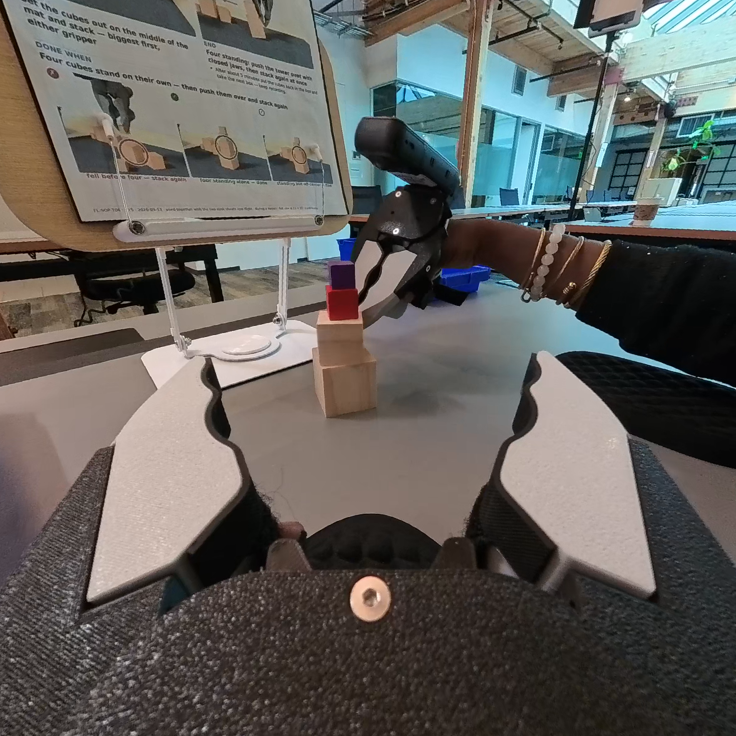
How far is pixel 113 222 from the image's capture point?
296 mm

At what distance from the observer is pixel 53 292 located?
11.999ft

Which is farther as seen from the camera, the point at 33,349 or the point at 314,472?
the point at 33,349

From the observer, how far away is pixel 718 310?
0.924 feet

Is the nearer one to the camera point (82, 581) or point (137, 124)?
point (82, 581)

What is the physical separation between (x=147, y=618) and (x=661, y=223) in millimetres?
2069

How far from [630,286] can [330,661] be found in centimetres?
37.9

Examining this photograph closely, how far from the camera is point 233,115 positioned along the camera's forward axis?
1.143 feet

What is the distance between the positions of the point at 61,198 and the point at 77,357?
0.25 meters

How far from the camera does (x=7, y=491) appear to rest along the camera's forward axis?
9.31 inches

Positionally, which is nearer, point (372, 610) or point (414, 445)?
point (372, 610)

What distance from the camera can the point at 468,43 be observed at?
3822 millimetres

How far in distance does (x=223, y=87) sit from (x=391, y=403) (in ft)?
1.19

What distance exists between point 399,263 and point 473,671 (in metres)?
0.30

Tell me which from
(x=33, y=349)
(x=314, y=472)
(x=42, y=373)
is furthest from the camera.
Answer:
(x=33, y=349)

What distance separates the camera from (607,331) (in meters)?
0.34

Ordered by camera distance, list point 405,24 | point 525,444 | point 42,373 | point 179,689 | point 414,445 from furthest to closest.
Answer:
point 405,24
point 42,373
point 414,445
point 525,444
point 179,689

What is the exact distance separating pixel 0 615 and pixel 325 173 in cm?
46.5

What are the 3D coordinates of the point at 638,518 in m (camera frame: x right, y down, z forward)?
(0.052, 0.029, 0.063)

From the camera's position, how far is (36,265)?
1.46 meters

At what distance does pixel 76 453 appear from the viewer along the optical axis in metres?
0.27

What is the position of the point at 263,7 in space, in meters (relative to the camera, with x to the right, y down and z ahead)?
(-0.111, -0.384, 0.355)

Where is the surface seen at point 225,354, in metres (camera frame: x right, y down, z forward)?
(-0.180, -0.018, 0.427)
